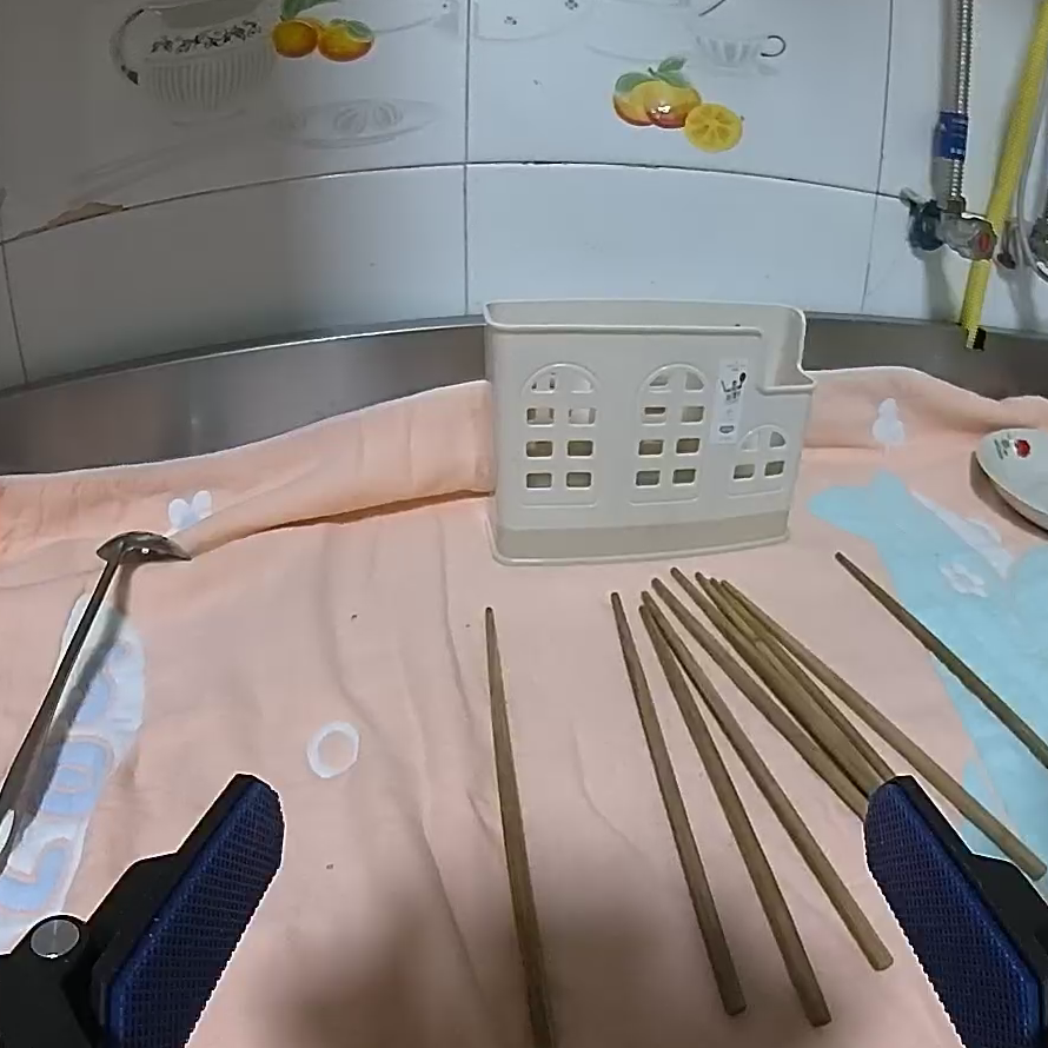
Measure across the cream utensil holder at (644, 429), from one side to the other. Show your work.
Actual size ≈ 15.6 cm
Edge pixels: (647, 301), (656, 558)
Size in the image = sqrt((656 - 647)^2 + (558 - 301)^2) = 257 px
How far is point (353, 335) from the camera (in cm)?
43.8
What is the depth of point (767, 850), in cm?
26.2
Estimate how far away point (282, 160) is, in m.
0.381
